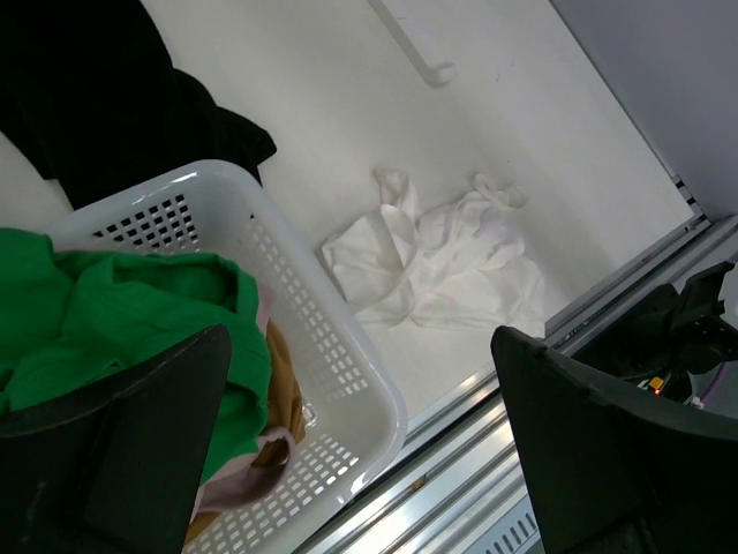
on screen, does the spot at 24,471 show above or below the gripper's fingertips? below
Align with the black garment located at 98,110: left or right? left
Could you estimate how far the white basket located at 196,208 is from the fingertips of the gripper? around 263 millimetres
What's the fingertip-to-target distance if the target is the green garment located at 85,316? around 224 millimetres
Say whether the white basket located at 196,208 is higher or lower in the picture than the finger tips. higher
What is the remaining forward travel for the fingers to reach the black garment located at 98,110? around 219 millimetres
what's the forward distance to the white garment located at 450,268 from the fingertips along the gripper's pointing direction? around 225 millimetres
